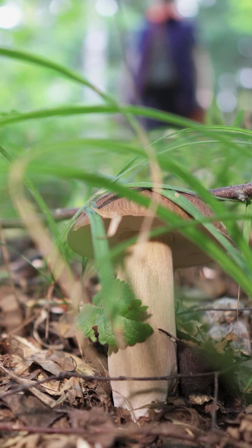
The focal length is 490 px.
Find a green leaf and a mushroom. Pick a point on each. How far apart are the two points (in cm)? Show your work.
Green leaf: at (122, 321), depth ~ 27.6 cm
Mushroom: at (146, 290), depth ~ 29.4 cm
Difference in the image plane ~ 2.1 cm
Depth difference = 29.4 - 27.6 = 1.8 cm
Distance = sqrt(difference in the image plane**2 + depth difference**2) = sqrt(2.1**2 + 1.8**2) = 2.8 cm
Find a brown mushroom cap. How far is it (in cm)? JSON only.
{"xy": [134, 225], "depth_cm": 29.2}
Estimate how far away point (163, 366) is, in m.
0.28
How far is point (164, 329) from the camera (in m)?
0.29
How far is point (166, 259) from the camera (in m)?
0.30
